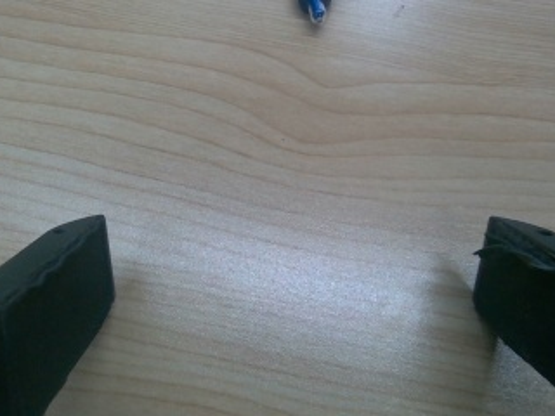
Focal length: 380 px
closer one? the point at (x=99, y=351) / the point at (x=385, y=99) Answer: Closer: the point at (x=99, y=351)
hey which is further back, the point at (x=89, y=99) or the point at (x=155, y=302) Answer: The point at (x=89, y=99) is farther.
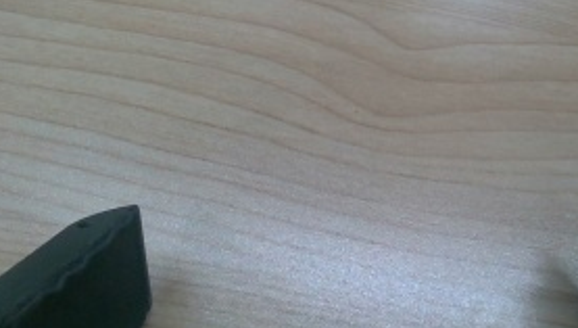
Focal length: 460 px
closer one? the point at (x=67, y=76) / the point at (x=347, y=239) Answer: Closer: the point at (x=347, y=239)
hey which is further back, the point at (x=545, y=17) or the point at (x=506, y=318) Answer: The point at (x=545, y=17) is farther.
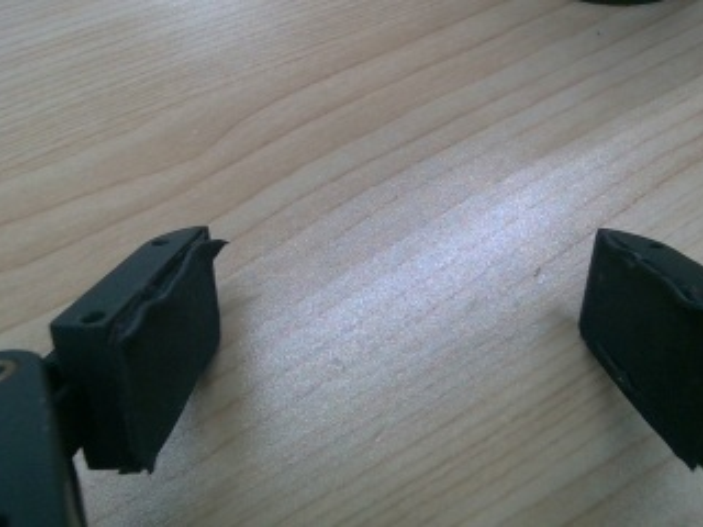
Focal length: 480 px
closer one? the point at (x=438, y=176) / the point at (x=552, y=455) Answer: Closer: the point at (x=552, y=455)
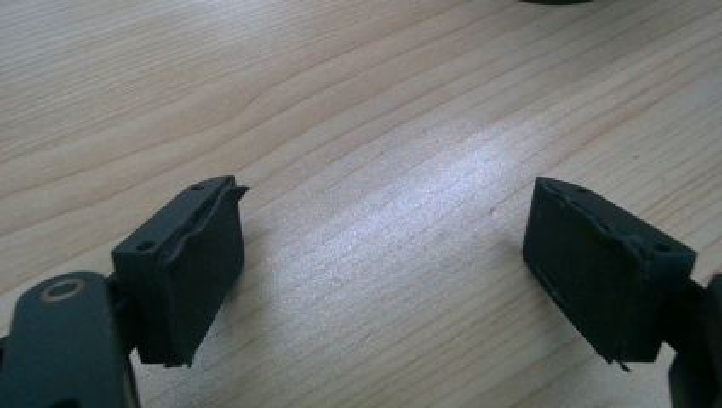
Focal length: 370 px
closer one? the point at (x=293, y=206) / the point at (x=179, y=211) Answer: Closer: the point at (x=179, y=211)
